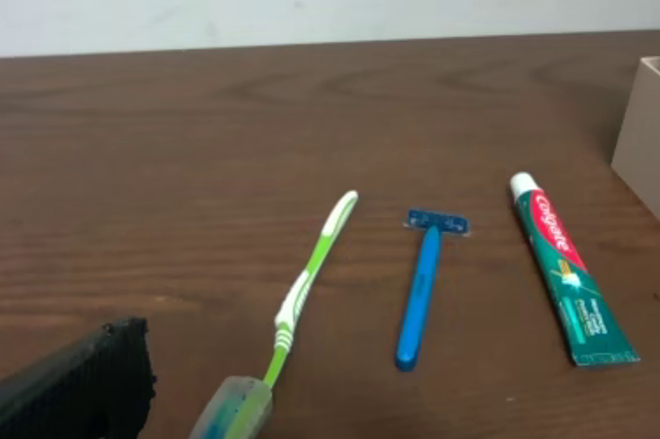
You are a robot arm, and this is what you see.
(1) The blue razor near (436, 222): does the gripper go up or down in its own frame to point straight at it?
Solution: To aim directly at the blue razor near (436, 222), the end effector must shift, in its own frame, down.
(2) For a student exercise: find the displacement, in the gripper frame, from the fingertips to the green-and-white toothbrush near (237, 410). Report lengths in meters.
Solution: Approximately 0.08 m to the left, 0.14 m down and 0.10 m forward.
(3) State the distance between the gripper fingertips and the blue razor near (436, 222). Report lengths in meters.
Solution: Around 0.27 m to the blue razor near (436, 222).
